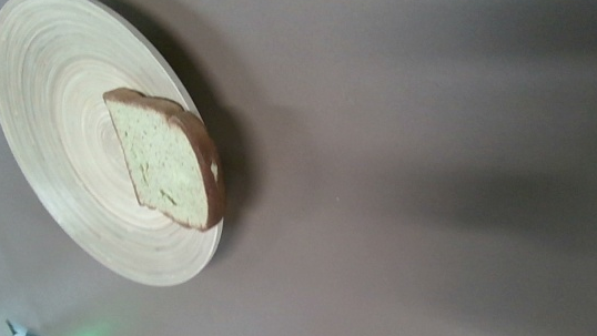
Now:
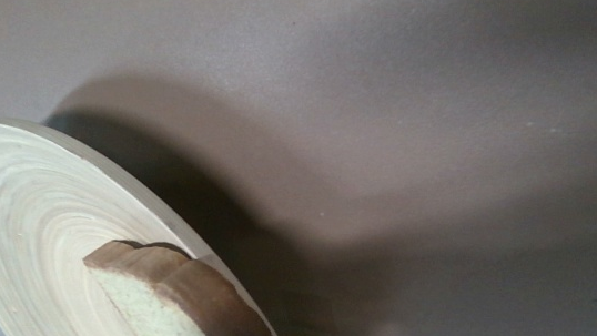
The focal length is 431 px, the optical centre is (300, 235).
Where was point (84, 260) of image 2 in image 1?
[105, 94]
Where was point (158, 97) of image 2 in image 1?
[181, 15]
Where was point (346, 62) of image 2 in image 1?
[283, 42]
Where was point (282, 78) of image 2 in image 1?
[253, 36]
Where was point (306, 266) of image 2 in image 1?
[238, 133]
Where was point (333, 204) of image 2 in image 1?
[260, 104]
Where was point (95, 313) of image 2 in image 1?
[84, 132]
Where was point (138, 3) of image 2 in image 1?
out of view
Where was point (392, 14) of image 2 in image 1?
[306, 31]
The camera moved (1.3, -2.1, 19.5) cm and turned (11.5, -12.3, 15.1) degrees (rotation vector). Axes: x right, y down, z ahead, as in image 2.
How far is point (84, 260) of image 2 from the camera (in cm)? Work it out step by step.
In image 1: (105, 94)
Lens distortion: small
With the camera's turn undone = (105, 94) rotated by (-11.5, 12.3, -15.1) degrees = (196, 229)
Disparity in x = 196 - 84 = 112 px
Pixels from centre = 196 - 300 = -104 px
Depth = (focal length · move right - pixels from centre · move ahead) / disparity = (431 · 1.3 - (-104) · 19.5) / 112 = (560.3 - (-2028)) / 112 = 2588.3 / 112 = 23.1 cm
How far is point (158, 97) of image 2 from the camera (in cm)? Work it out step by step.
In image 1: (181, 15)
Lens distortion: small
With the camera's turn undone = (181, 15) rotated by (-11.5, 12.3, -15.1) degrees = (244, 143)
Disparity in x = 244 - 158 = 86 px
Pixels from centre = 244 - 300 = -56 px
Depth = (focal length · move right - pixels from centre · move ahead) / disparity = (431 · 1.3 - (-56) · 19.5) / 86 = (560.3 - (-1092)) / 86 = 1652.3 / 86 = 19.2 cm
